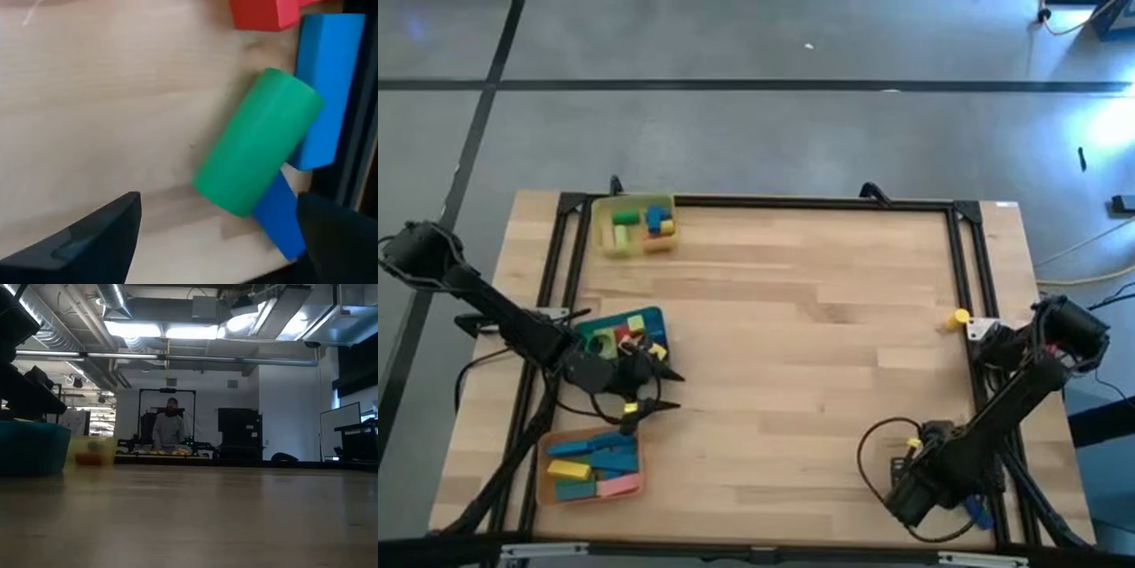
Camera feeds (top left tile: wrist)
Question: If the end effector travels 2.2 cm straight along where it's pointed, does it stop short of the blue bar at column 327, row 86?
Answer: Yes

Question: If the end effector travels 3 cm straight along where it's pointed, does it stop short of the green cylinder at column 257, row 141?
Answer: No

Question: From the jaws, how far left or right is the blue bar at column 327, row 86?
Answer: 0.052 m right, roughly.

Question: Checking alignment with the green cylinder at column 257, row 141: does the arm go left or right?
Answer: Right.

